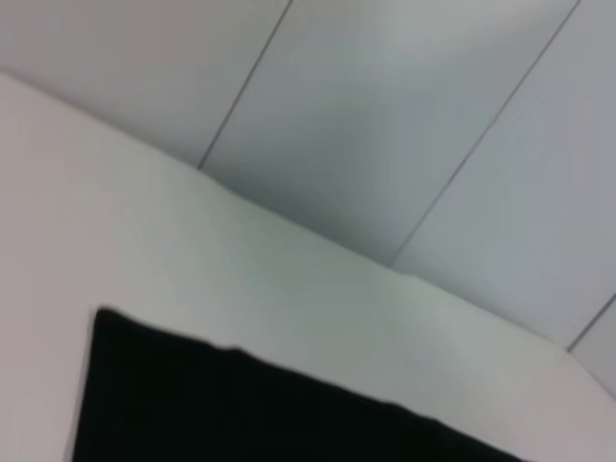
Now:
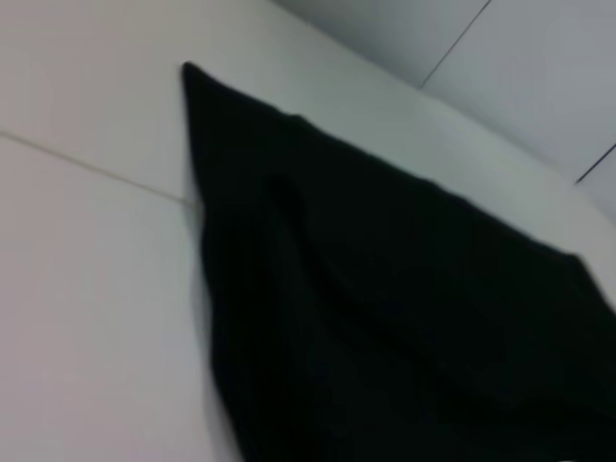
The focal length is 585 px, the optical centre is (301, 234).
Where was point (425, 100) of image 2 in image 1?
[396, 278]
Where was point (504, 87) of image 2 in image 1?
[479, 256]
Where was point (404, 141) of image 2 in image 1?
[367, 343]
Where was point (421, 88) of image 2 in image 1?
[391, 263]
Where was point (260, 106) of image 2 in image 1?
[186, 346]
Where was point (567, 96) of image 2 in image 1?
[545, 263]
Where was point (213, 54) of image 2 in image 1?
[142, 281]
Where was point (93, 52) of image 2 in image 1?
out of view
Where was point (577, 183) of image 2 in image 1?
[569, 350]
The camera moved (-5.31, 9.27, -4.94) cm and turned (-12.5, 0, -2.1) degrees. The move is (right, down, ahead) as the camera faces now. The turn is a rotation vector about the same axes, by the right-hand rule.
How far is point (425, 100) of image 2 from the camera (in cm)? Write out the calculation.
In image 1: (396, 278)
Lens distortion: small
Corrected for the turn = (396, 278) rotated by (12.5, 0, 2.1) degrees = (397, 153)
Parallax in y = 153 − 100 = 53 px
Pixels from centre = 153 − 234 = -81 px
Depth = (focal length × move down − pixels from centre × move ahead) ÷ parallax = (585 × 9.27 − (-81) × (-4.94)) ÷ 53 = (5422.95 − 400.14) ÷ 53 = 5022.81 ÷ 53 = 94.8 cm
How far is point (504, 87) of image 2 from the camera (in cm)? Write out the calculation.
In image 1: (479, 256)
Lens distortion: small
Corrected for the turn = (479, 256) rotated by (12.5, 0, 2.1) degrees = (483, 134)
Parallax in y = 134 − 87 = 47 px
Pixels from centre = 134 − 234 = -100 px
Depth = (focal length × move down − pixels from centre × move ahead) ÷ parallax = (585 × 9.27 − (-100) × (-4.94)) ÷ 47 = (5422.95 − 494) ÷ 47 = 4928.95 ÷ 47 = 104.9 cm
